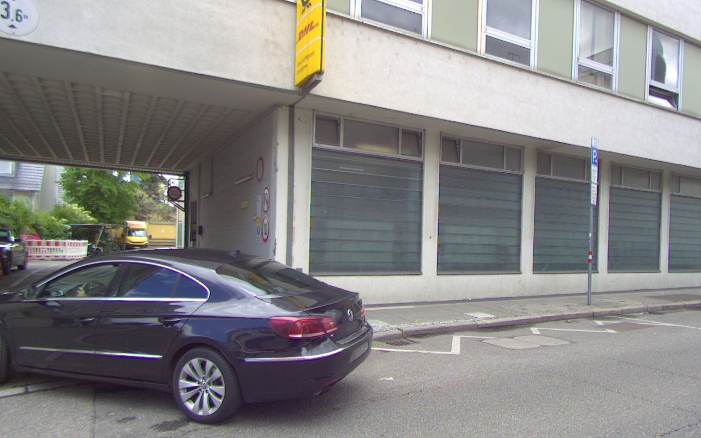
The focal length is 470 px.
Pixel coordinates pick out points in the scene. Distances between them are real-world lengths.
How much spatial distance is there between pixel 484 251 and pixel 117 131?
34.7 ft

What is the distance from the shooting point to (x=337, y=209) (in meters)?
10.4

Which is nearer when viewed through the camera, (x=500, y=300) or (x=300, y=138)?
(x=300, y=138)

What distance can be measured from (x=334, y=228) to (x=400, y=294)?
7.42 ft

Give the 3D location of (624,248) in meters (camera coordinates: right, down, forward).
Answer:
(9.12, 0.94, 15.24)

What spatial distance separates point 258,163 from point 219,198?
4.19 m

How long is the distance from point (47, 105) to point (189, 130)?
325 centimetres

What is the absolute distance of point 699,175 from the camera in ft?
57.2

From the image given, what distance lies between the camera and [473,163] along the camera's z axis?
1220 centimetres

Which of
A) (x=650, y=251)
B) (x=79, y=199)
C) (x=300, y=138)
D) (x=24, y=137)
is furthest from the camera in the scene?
(x=79, y=199)

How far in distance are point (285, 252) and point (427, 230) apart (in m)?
3.69

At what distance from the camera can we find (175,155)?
1720 cm

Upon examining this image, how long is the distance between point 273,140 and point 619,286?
39.3 ft

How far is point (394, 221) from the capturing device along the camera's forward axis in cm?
1108

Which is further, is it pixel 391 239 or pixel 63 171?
pixel 63 171

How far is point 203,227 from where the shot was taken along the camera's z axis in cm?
1654

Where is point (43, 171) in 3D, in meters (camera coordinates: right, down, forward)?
(-28.10, -4.14, 44.26)

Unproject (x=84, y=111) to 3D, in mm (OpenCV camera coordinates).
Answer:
(-6261, -2417, 11435)

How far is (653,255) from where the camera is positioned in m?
15.9

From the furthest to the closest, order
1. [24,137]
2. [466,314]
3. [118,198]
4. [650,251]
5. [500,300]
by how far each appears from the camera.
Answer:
[118,198] → [650,251] → [24,137] → [500,300] → [466,314]

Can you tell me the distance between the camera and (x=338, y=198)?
10440 millimetres

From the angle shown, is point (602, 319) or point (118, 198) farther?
point (118, 198)

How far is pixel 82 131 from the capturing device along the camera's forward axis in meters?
13.6
